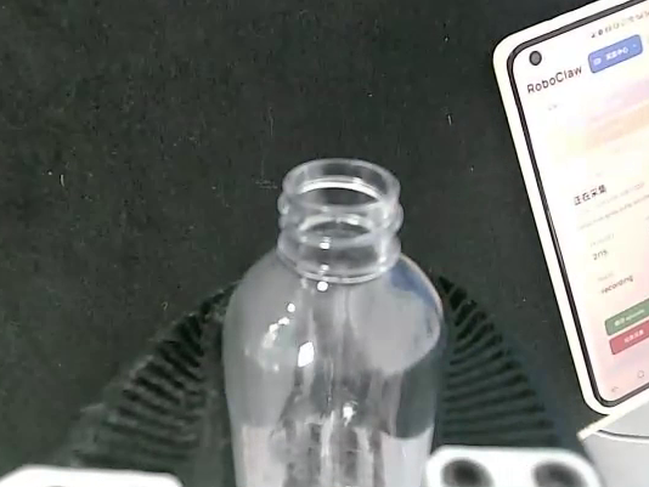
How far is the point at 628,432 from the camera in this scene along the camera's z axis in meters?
0.234

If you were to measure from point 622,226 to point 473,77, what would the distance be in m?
0.082

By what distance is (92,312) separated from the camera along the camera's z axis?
0.185 metres

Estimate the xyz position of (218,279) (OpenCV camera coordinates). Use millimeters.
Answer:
(-37, 12, 190)

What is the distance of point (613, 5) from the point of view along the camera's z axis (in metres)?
0.189

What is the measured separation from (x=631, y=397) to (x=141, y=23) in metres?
0.231

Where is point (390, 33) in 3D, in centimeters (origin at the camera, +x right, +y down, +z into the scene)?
(2.2, -7.0, 18.1)

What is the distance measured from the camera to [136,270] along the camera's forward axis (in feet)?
0.604

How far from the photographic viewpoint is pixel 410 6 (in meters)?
0.181

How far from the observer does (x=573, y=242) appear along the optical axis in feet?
0.678

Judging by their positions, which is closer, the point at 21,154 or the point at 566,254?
the point at 21,154

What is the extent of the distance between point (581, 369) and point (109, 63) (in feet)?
0.670

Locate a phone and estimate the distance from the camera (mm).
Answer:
(619, 197), 205 mm

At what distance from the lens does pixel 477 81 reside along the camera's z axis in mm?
190

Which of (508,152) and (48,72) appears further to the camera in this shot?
(508,152)

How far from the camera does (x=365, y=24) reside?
0.180 meters
